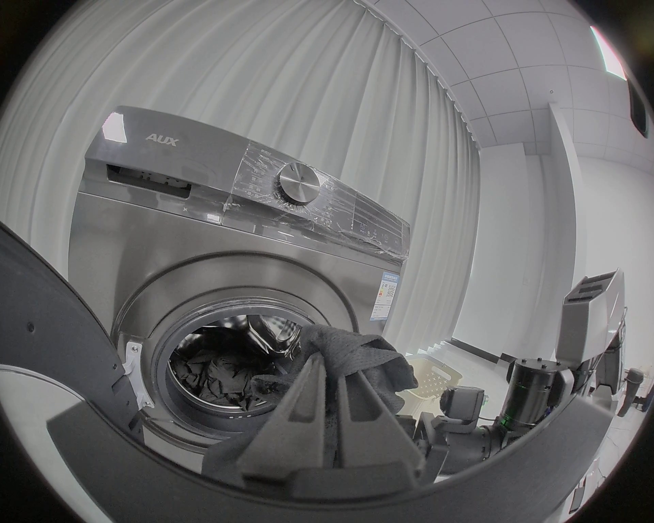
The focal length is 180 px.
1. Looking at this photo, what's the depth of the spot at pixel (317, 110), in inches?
26.5 in
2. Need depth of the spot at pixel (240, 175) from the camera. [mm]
195 mm
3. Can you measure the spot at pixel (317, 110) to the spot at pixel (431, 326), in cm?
190.7 cm
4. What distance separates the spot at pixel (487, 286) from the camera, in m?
1.691 m
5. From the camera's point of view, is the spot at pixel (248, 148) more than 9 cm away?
yes
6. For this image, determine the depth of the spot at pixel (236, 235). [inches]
8.3 in
